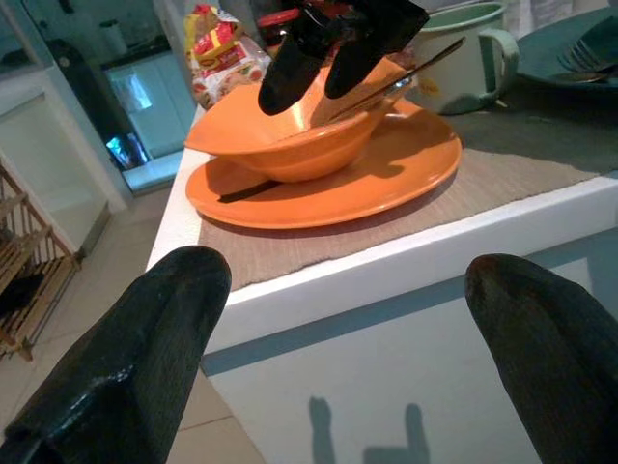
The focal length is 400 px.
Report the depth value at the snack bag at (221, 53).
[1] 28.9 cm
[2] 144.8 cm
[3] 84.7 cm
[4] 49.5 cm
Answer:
[4] 49.5 cm
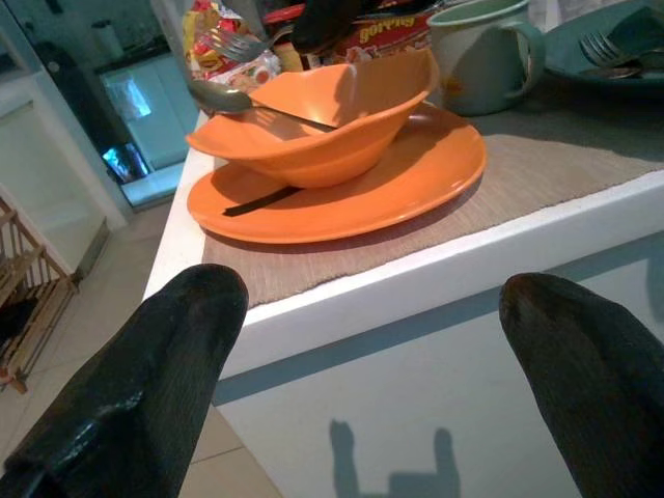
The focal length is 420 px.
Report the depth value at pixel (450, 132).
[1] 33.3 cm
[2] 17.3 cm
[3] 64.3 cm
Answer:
[1] 33.3 cm
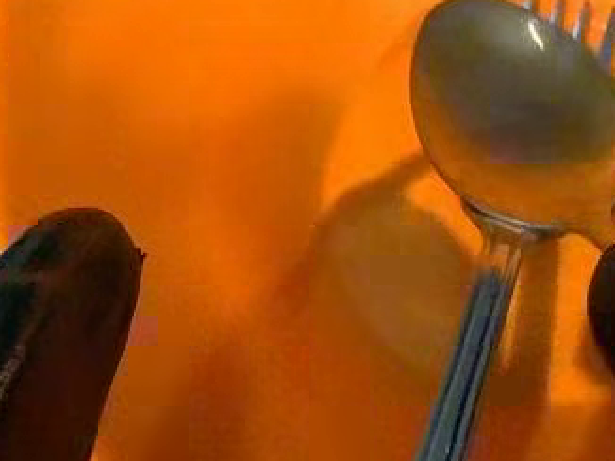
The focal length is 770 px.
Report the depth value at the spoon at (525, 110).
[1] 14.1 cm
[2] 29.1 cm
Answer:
[1] 14.1 cm
